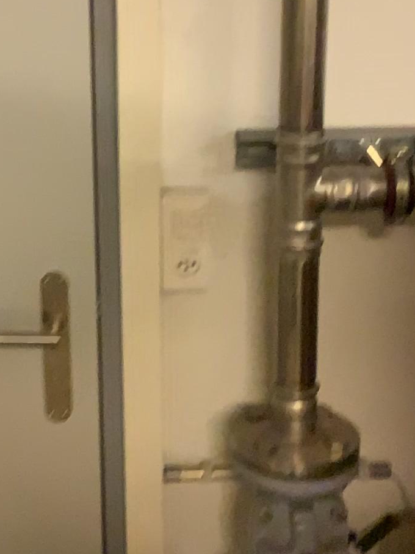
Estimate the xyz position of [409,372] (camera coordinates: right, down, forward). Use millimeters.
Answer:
(302, 141, 1518)

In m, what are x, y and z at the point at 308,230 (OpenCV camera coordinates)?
(0.12, -0.06, 1.15)

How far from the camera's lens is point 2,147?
4.37 ft

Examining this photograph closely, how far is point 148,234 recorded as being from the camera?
138cm

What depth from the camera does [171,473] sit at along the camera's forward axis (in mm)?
1533

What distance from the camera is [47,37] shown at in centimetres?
129

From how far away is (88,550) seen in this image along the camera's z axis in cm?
155

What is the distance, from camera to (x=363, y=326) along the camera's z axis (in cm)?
148

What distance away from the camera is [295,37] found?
1118 mm

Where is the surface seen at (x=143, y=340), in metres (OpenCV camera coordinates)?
(-0.09, 0.09, 1.44)

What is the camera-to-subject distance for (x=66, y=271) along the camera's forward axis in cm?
140

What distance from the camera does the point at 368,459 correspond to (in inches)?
60.9
